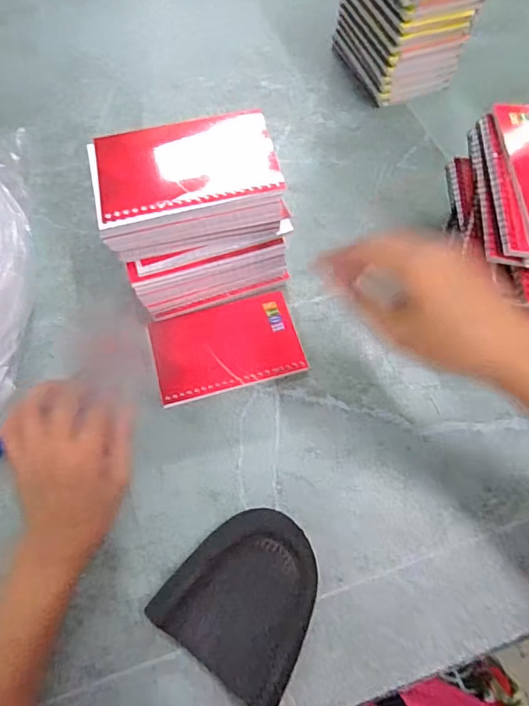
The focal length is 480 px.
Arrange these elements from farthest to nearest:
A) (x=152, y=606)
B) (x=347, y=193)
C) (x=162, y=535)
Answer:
(x=347, y=193) > (x=162, y=535) > (x=152, y=606)

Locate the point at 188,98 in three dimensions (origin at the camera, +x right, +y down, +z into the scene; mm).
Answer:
(-95, -317, 557)

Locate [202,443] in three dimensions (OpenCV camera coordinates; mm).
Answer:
(-54, 73, 406)

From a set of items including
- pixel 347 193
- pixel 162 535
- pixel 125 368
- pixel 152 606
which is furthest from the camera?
pixel 347 193

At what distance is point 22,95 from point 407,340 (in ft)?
1.91

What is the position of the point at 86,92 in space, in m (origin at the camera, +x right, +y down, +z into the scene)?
(-0.227, -0.333, 0.557)

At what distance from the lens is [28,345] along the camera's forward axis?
0.43m

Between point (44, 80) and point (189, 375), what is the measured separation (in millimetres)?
465

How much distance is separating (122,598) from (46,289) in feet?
0.92

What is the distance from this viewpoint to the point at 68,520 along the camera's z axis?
33.0 centimetres

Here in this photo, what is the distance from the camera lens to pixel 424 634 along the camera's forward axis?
0.37 meters

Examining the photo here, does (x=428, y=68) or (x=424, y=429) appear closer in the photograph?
(x=424, y=429)

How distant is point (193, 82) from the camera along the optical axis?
56.9 centimetres

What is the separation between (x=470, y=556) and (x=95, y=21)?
0.78 m

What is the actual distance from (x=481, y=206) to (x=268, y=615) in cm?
32.4

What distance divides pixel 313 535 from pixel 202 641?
0.354 feet

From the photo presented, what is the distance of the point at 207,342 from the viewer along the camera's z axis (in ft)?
1.41

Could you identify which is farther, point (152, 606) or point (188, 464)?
point (188, 464)

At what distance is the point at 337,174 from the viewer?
0.52 meters

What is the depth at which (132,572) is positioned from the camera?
375 mm

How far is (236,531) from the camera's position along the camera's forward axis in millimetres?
371

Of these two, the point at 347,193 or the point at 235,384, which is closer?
the point at 235,384

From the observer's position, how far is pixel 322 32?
0.60m
